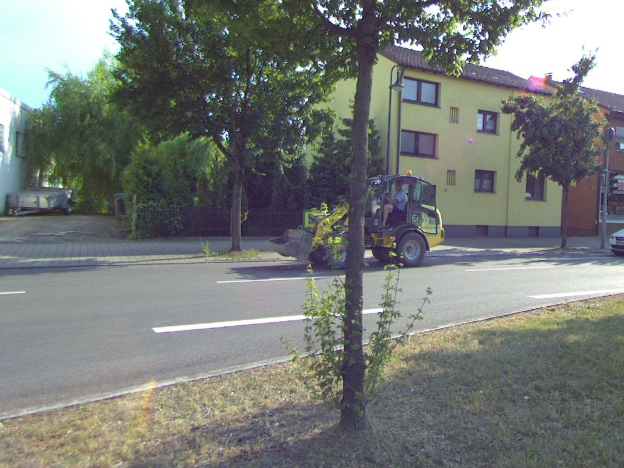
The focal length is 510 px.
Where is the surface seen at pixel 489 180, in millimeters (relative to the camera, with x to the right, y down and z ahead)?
(8644, -2478, 24154)

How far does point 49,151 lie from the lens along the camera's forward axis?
2436 cm

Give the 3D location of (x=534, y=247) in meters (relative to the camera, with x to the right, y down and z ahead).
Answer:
(8.49, 0.50, 18.72)

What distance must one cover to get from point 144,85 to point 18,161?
14.4 meters

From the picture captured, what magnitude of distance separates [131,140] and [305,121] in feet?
42.6

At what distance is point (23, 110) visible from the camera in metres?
25.9

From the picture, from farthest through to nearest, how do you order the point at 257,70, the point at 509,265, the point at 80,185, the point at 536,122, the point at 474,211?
1. the point at 80,185
2. the point at 474,211
3. the point at 536,122
4. the point at 509,265
5. the point at 257,70

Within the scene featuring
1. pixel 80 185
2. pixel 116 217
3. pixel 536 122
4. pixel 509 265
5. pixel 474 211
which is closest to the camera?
pixel 509 265

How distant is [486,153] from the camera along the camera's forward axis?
23636 millimetres

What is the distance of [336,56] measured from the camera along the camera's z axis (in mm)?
3172

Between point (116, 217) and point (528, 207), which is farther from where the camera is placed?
point (528, 207)

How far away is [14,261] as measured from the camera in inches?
482

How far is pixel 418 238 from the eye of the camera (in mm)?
13354

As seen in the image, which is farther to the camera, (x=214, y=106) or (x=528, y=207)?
(x=528, y=207)

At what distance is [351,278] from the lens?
10477 mm

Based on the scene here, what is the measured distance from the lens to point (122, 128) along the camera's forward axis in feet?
82.8

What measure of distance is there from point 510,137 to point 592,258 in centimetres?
1043

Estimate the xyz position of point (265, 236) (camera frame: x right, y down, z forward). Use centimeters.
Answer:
(-164, 7, 1897)

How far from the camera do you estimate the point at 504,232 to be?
2441cm

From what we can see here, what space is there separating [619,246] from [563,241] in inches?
153

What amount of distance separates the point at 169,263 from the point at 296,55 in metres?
10.0

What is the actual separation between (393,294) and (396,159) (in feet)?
45.3

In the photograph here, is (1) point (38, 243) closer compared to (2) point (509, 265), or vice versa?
(2) point (509, 265)
